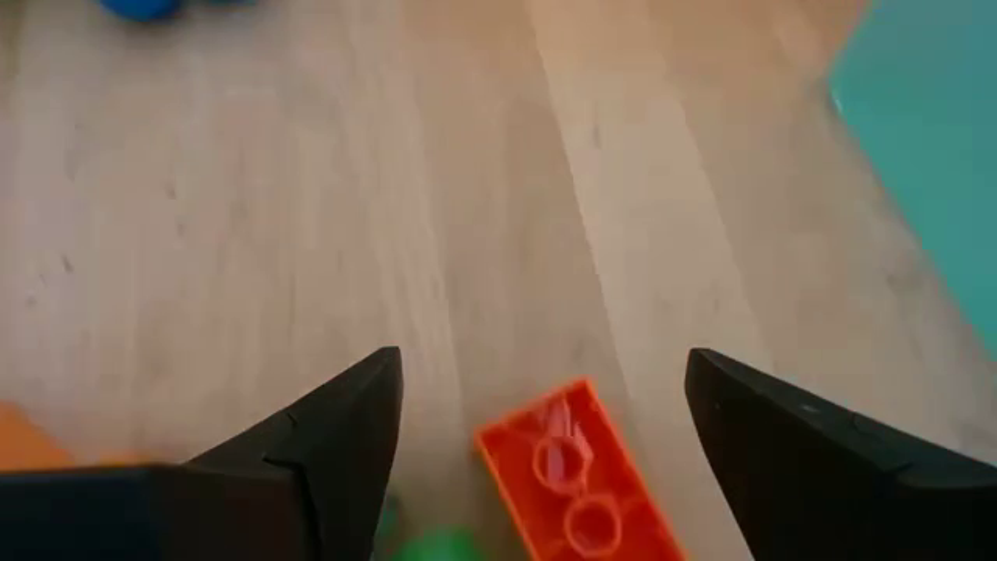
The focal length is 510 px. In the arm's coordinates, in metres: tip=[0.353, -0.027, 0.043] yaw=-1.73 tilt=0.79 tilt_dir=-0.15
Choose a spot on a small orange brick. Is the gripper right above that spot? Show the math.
Small orange brick: pixel (575, 491)
Where the gripper would land: (545, 385)
Gap right in the image ≈ 0.007 m
Gap up in the image ≈ -0.023 m
Image right, in the arm's axes = (cos(yaw), sin(yaw)) = (cos(-1.73), sin(-1.73)) = (-0.159, -0.987)
Image up, in the arm's axes = (-sin(yaw), cos(yaw)) = (0.987, -0.159)
Move = gap right × image right + gap up × image up = 0.007 × (-0.159, -0.987) + (-0.023) × (0.987, -0.159) = (-0.024, -0.003) m
Target = tip + move = (0.353, -0.027) + (-0.024, -0.003) = (0.329, -0.030) m
Length of the move = √((-0.024)² + (-0.003)²) = 0.024 m
Lined up (within 0.02 m)? 0.024 ≥ 0.02, so no
